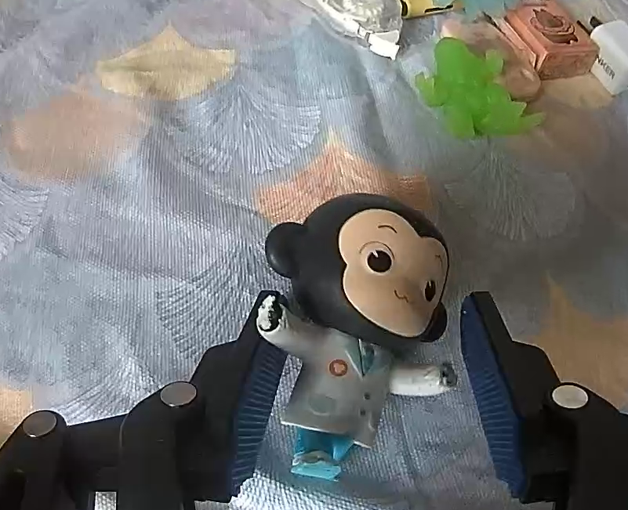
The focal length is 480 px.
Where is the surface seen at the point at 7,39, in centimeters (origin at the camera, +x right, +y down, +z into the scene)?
(-14.0, -8.7, 16.7)

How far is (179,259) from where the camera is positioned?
0.136m

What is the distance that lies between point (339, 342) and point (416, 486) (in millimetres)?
46

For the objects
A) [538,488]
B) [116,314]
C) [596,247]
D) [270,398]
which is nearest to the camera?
[538,488]

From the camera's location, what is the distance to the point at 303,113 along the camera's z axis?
16.7cm

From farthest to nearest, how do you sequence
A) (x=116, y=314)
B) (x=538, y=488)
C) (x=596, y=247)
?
1. (x=596, y=247)
2. (x=116, y=314)
3. (x=538, y=488)

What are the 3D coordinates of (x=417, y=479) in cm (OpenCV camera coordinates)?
(2.5, 5.9, 11.4)

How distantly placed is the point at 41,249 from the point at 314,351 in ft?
0.293

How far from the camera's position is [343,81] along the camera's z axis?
177 mm

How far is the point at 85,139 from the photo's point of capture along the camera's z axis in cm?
14.9

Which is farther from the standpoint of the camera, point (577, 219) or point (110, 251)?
point (577, 219)

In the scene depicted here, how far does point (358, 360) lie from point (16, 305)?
0.321 ft

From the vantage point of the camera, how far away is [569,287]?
0.478 feet

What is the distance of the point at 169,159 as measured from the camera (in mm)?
150

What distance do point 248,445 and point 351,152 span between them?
0.108 metres

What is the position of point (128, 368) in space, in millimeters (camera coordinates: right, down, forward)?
(-49, 31, 119)

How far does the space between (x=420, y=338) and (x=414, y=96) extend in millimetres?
110

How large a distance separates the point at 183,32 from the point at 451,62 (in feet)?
0.360

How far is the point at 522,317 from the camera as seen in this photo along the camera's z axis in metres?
0.139

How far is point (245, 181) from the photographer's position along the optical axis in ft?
0.496

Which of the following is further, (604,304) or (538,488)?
(604,304)

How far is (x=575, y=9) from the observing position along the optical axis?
23.7 cm
